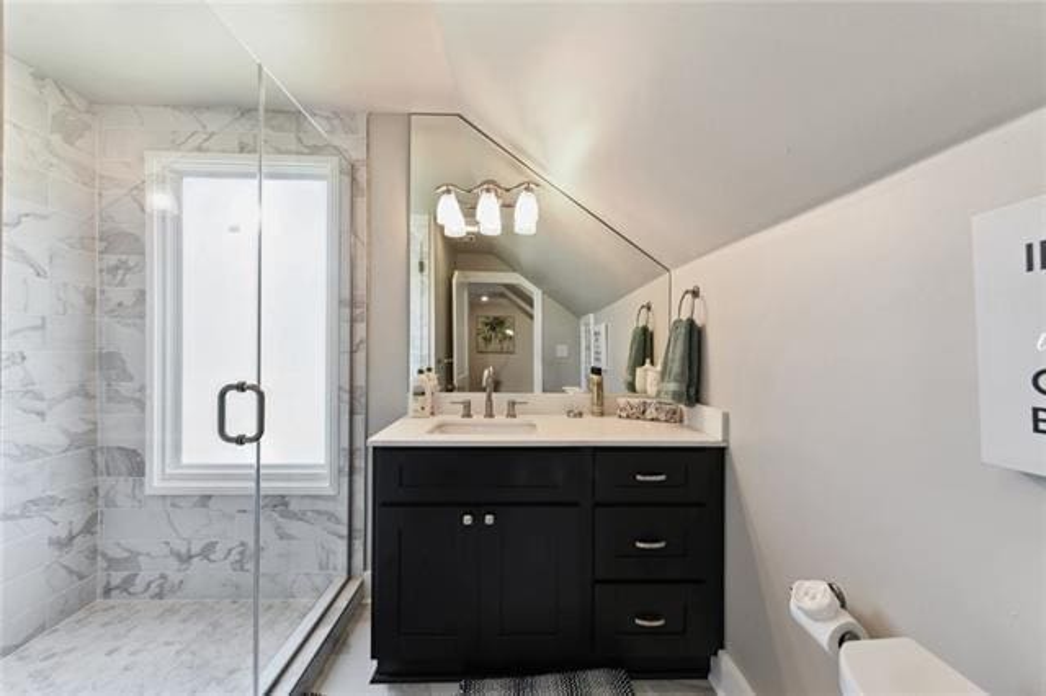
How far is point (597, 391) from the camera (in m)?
2.289
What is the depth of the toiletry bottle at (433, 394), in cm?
226.6
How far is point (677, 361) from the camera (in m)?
1.891
